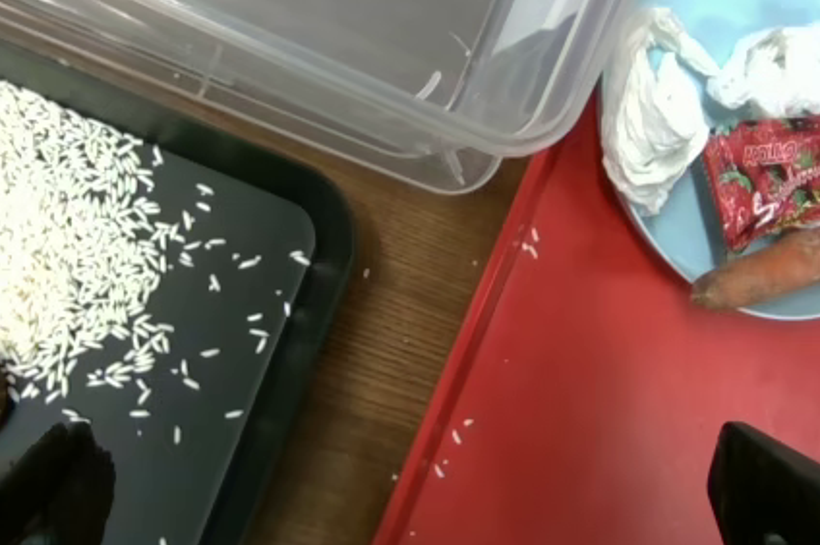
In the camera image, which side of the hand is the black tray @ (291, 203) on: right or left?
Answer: Left
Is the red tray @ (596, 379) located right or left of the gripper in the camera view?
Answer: Right
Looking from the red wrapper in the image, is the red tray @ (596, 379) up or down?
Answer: Down
